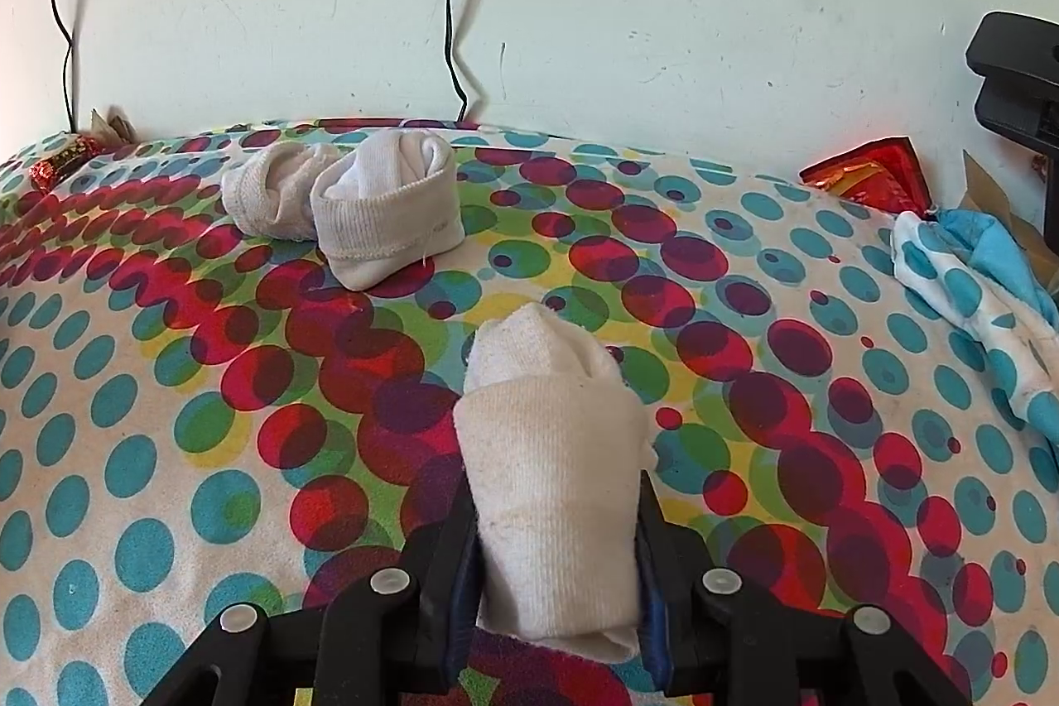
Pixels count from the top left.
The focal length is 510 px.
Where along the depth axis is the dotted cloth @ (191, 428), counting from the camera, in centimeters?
It's roughly 13.6 centimeters from the lens.
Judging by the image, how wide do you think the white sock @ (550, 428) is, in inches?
1.2 inches wide.
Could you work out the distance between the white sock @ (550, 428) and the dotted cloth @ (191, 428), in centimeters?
Close to 12.7 centimeters.
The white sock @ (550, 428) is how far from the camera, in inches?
It's roughly 3.6 inches from the lens.
